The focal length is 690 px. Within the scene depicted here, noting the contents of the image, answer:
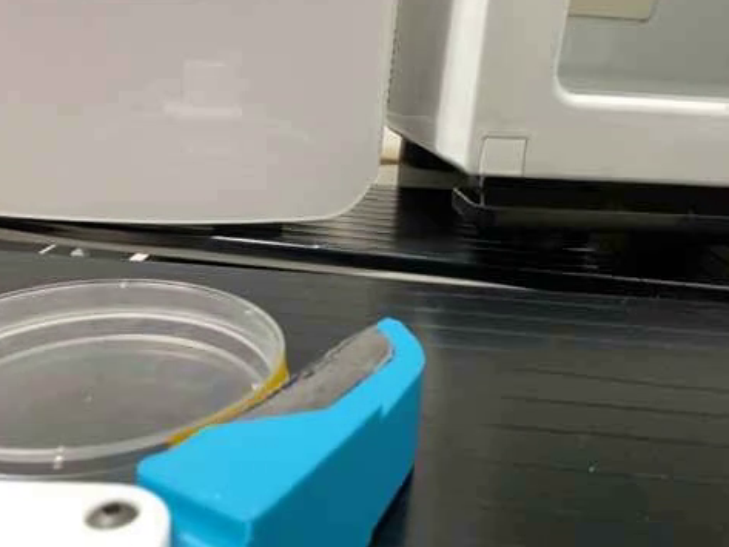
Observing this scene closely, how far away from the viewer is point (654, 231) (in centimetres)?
32.8

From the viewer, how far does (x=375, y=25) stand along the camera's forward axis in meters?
0.296

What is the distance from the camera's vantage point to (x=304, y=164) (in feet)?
1.054

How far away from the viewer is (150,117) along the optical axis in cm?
30.7

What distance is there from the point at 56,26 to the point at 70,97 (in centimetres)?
3.0

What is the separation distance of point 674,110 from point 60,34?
0.844ft

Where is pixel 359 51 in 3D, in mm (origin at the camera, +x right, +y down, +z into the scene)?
(-2, -96, 301)

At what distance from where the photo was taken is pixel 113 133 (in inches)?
12.17

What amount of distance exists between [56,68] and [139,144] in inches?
1.80

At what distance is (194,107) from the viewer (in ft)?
1.006

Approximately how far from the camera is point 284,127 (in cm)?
31.3

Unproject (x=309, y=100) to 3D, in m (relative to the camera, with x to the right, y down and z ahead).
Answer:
(-0.025, -0.077, 0.309)

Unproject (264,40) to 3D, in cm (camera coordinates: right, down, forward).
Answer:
(-4.3, -9.9, 29.6)

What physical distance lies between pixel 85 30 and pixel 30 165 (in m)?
0.068

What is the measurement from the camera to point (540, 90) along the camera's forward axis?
0.289 meters

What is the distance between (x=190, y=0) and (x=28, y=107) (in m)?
0.086

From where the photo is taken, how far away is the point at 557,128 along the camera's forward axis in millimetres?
296

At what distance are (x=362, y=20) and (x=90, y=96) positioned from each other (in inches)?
4.85
